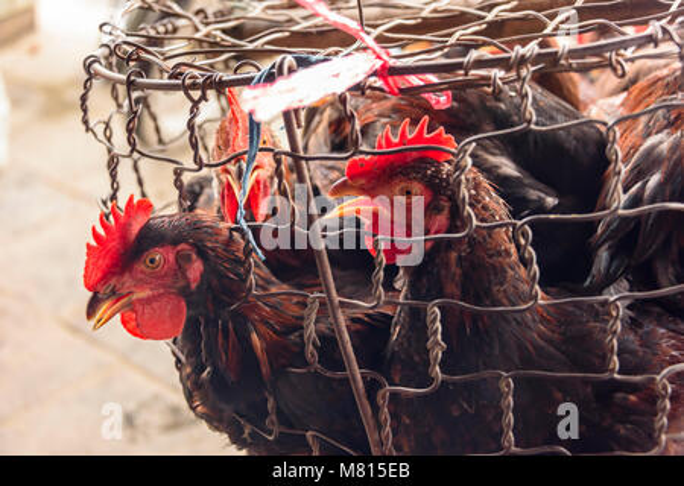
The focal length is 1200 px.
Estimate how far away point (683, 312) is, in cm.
62.8
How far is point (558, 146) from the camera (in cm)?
69.9
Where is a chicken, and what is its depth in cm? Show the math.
Pixel: (227, 327)
Endpoints: (93, 230), (367, 439)
Span in pixels = √((367 - 93)² + (439 - 230)²) = 345 px
Real span ≈ 17.5 cm
Distance = focal length × real span / span in pixels = 1200 × 17.5 / 345 = 60.9 cm
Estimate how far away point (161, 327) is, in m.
0.613
